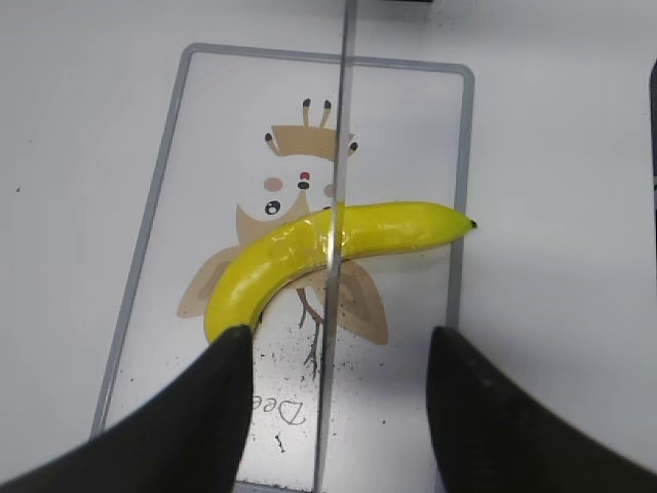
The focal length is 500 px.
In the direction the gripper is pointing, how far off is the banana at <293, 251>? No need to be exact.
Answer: 19 centimeters
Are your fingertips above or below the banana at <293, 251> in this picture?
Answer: Below
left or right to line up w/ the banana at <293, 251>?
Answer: Left
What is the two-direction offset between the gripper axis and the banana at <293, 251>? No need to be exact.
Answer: 3 centimeters left, 5 centimeters down
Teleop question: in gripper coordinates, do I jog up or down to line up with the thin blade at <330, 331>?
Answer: Down
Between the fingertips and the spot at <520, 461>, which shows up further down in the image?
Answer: The spot at <520, 461>
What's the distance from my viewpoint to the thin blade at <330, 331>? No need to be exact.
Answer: 33 centimeters
